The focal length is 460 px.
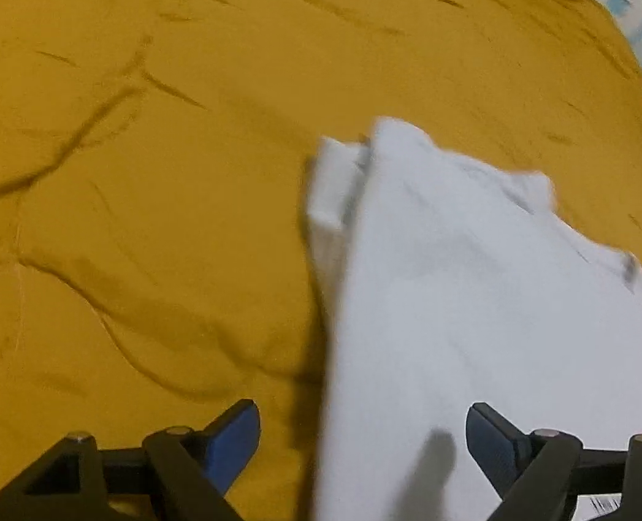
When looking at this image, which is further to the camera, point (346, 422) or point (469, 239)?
point (469, 239)

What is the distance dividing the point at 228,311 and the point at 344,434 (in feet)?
0.183

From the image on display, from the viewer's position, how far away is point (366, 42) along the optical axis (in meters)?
0.321

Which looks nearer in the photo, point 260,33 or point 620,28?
point 260,33

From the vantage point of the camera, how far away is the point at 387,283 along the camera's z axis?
0.174m

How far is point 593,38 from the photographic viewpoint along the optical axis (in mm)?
1039

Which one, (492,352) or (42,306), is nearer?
(42,306)

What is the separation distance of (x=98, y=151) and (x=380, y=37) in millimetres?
270

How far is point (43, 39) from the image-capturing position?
15.8cm

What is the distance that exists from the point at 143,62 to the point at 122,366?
138 millimetres

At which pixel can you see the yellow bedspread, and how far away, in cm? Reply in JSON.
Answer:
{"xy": [80, 176], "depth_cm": 14.5}

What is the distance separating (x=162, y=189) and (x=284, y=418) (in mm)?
92

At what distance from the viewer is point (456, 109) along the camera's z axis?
1.098 ft

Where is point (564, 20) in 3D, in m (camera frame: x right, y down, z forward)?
(0.637, -0.676, 1.000)

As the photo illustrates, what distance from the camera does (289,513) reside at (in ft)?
0.401

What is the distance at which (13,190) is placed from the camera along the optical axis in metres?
0.129

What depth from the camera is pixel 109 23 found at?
0.604ft

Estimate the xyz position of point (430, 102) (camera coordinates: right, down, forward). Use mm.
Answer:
(77, -116, 315)
